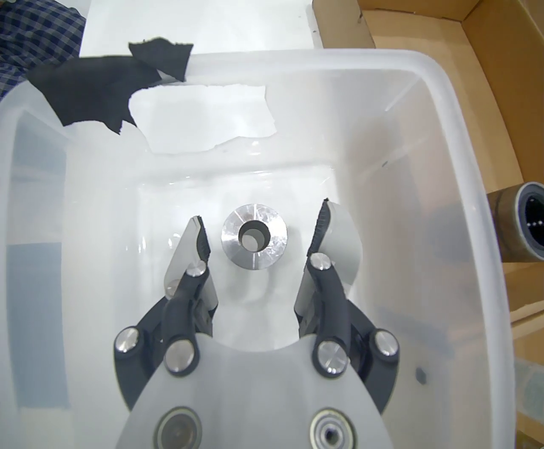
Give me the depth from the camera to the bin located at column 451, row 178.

I'd say 8.3 cm.

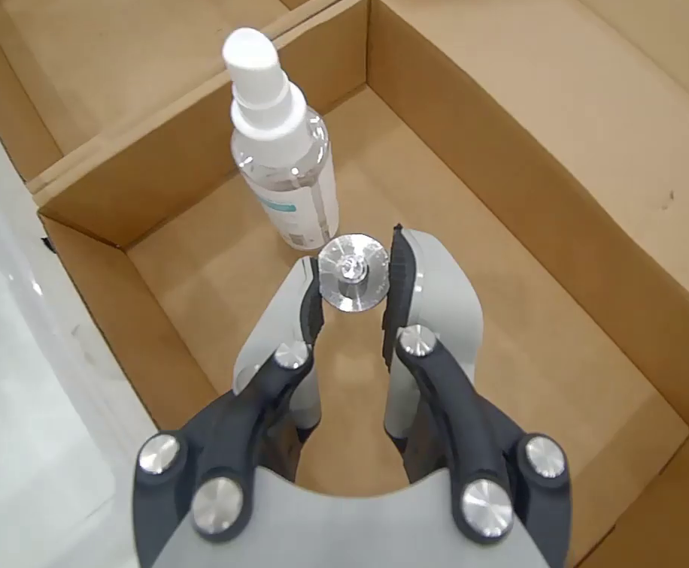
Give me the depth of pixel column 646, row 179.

I'd say 17.2 cm.

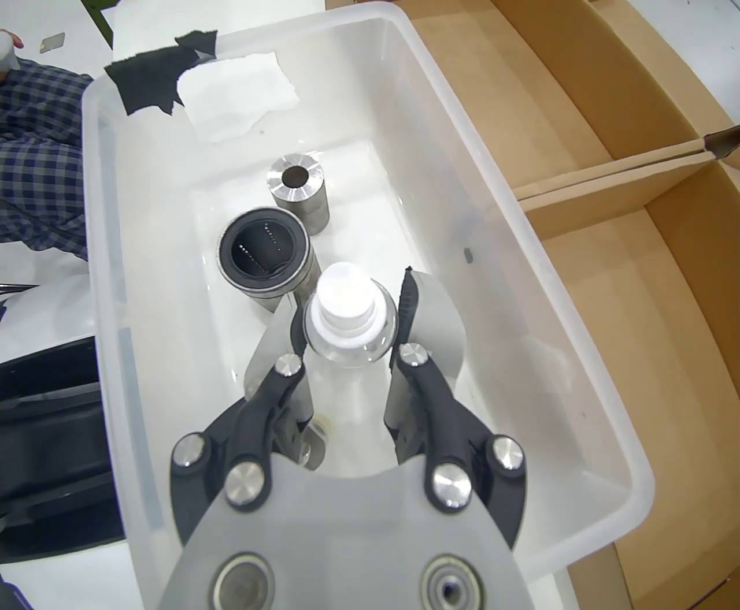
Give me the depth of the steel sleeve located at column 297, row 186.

I'd say 18.3 cm.

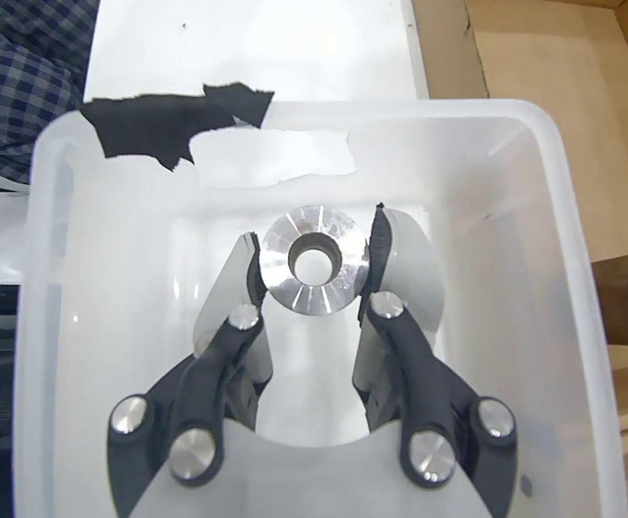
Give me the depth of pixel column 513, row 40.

I'd say 23.3 cm.

